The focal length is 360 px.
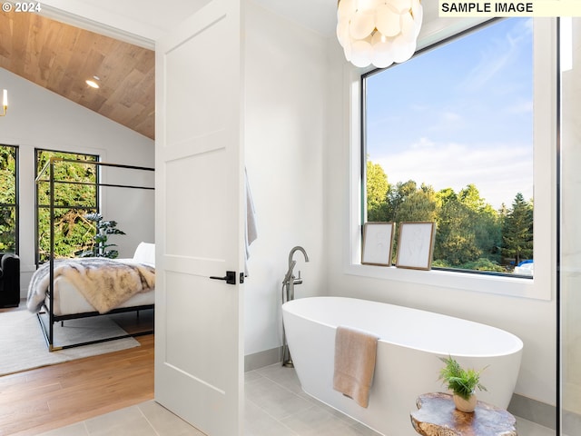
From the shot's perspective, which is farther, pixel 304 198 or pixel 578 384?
pixel 304 198

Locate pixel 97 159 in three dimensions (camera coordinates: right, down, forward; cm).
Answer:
(-343, -104, 643)

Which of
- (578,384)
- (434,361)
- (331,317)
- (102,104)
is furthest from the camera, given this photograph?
(102,104)

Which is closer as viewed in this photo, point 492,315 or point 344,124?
point 492,315

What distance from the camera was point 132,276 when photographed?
3863mm

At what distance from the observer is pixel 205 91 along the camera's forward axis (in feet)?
6.82

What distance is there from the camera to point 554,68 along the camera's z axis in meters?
2.11

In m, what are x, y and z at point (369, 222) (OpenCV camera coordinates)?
(0.74, 0.04, 3.40)

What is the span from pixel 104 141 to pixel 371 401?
6322 mm

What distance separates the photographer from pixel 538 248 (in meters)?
2.16

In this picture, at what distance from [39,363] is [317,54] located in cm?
370

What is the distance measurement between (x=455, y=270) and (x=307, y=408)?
1506mm

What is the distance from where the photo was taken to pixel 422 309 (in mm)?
2779

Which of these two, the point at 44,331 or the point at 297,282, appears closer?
the point at 297,282

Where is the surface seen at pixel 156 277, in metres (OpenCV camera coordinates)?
(-0.91, 0.40, 2.46)

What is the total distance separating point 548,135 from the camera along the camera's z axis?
2.13 m

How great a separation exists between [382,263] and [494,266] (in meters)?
0.86

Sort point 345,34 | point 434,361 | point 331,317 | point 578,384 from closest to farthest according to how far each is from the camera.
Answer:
point 578,384 < point 434,361 < point 345,34 < point 331,317

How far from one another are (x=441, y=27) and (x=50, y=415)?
3.75 meters

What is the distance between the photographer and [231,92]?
1925 mm

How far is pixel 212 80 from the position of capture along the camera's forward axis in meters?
2.04

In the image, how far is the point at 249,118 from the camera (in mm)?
3016

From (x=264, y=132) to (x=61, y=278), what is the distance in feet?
7.92
